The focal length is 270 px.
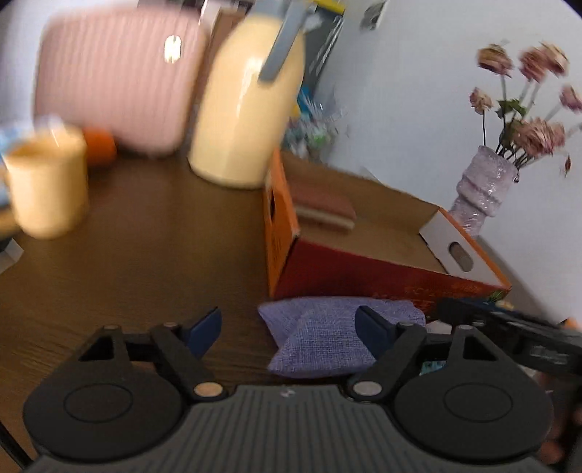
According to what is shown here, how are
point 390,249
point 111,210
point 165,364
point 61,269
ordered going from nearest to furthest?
point 165,364 < point 61,269 < point 111,210 < point 390,249

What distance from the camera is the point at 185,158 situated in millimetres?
421

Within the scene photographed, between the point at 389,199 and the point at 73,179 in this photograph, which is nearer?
the point at 73,179

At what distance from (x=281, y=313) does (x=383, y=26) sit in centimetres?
218.7

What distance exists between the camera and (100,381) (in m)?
0.051

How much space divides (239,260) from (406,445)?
0.781 feet

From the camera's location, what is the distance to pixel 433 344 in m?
0.080

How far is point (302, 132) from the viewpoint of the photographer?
2020 mm

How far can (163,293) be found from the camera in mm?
200

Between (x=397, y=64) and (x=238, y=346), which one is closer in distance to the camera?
(x=238, y=346)

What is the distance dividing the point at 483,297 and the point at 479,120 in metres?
0.895

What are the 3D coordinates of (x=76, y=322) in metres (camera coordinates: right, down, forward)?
(-0.152, 0.057, 0.145)

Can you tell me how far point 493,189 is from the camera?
1.699 ft

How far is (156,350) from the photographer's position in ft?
0.257

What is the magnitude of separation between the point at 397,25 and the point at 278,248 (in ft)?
6.396

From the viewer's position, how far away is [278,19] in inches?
10.63

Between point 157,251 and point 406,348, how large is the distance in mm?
226

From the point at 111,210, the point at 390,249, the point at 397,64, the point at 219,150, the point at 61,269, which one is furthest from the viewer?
the point at 397,64

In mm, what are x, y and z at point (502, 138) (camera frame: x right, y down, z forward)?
(502, -247, 456)

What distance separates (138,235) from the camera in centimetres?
24.0

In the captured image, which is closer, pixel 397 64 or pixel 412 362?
pixel 412 362

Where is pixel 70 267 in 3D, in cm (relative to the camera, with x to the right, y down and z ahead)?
(-18.6, 2.1, 17.6)

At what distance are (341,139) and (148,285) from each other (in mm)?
1926
